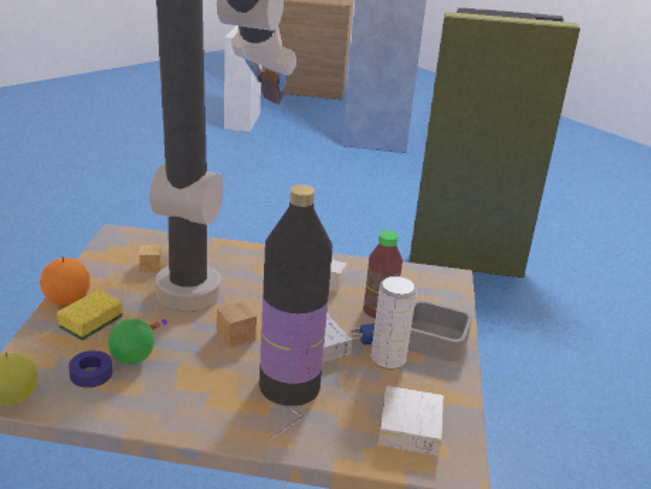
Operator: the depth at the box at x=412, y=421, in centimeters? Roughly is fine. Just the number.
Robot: 104
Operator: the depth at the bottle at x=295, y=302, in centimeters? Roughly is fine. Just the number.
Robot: 100
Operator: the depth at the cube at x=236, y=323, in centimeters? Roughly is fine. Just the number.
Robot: 117
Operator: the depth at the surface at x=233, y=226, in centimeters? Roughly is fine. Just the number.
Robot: 296
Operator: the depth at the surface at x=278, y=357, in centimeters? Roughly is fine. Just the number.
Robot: 105
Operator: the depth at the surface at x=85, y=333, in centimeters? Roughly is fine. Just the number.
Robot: 117
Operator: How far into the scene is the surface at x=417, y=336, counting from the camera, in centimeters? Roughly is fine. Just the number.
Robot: 120
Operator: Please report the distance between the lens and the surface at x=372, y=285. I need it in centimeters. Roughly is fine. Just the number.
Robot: 126
